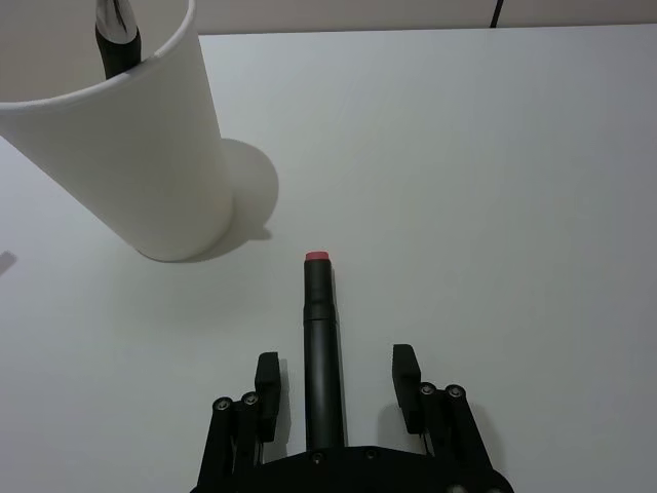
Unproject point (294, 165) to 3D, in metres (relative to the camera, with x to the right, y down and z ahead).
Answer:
(-0.021, -0.051, 0.252)

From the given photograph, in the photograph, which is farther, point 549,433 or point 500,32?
point 500,32

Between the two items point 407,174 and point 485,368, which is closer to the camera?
point 485,368

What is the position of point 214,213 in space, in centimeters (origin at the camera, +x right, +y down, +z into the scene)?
(-5.7, -1.7, 20.5)

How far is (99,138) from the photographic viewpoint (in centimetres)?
12.9

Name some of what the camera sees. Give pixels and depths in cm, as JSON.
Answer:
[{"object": "red-tipped pen", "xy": [319, 339], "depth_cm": 18.4}]

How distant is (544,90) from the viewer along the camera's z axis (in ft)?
0.901

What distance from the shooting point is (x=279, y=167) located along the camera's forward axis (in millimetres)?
252

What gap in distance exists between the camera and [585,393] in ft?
0.608

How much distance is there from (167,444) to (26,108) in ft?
0.486

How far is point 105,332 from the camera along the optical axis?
0.684 ft

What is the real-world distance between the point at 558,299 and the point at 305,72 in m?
0.222

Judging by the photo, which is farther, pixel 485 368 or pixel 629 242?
pixel 629 242

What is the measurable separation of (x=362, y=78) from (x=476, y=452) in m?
0.247

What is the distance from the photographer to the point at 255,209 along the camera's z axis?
9.36 inches

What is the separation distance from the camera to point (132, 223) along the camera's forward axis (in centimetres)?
17.8

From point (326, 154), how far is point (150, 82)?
140 millimetres

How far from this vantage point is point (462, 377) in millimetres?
191
